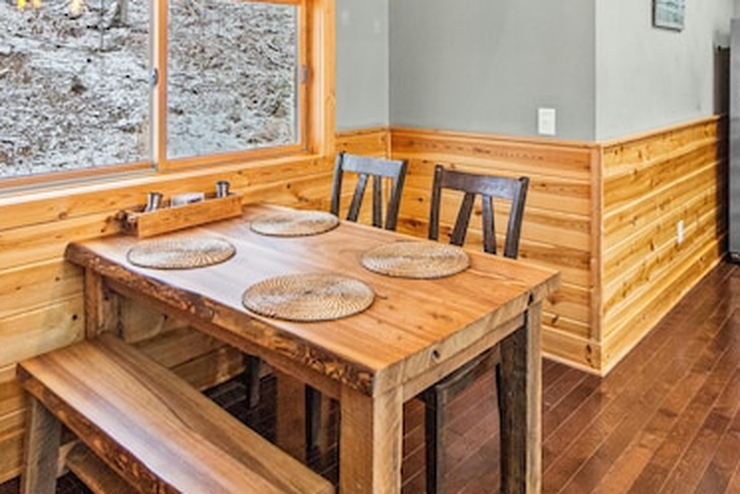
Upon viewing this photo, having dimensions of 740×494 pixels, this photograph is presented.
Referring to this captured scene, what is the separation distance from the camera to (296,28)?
328 cm

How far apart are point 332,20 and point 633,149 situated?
1648mm

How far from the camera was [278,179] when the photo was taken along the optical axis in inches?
123

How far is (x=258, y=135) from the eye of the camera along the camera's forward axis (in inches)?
126

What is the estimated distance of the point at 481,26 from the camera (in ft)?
11.0

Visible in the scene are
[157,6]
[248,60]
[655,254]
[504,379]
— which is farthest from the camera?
[655,254]

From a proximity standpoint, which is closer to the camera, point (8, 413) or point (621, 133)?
point (8, 413)

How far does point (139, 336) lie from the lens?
8.78ft

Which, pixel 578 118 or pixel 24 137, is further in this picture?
pixel 578 118

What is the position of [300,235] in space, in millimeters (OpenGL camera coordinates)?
(-256, 48, -2470)

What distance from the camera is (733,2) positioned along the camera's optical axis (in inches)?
204

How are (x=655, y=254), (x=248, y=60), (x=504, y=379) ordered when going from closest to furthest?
(x=504, y=379), (x=248, y=60), (x=655, y=254)

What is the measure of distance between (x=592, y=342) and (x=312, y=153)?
1.60 m

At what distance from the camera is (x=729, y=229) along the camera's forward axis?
4.96m

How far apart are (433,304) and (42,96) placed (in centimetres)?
163

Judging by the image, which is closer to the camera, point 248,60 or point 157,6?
point 157,6

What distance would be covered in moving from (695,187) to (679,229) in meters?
0.46

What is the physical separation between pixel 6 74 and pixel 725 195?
4827 millimetres

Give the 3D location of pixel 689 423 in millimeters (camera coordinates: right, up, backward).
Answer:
(1249, -682, -2797)

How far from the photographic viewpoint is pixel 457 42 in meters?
3.45

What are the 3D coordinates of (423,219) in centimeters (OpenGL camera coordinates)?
(29, 16, -374)

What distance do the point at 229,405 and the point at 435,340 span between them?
1520 millimetres

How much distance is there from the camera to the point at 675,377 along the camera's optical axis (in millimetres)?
3198
